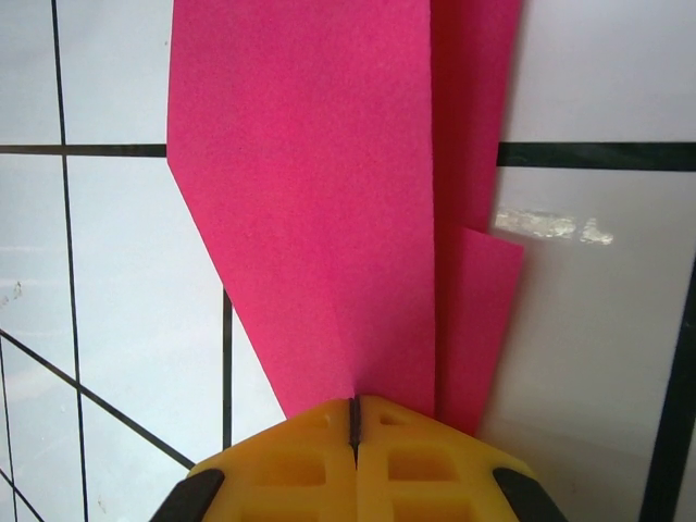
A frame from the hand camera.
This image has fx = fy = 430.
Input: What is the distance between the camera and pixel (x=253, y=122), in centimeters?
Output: It's roughly 10 cm from the lens.
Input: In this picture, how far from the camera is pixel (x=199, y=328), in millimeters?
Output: Its depth is about 128 mm.
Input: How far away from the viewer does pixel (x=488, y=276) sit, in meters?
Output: Close to 0.07 m.
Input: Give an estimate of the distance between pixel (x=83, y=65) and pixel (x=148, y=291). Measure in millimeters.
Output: Somewhere around 84 mm.
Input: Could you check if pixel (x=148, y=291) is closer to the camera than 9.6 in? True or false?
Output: true
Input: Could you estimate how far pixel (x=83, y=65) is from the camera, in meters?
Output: Looks like 0.15 m.
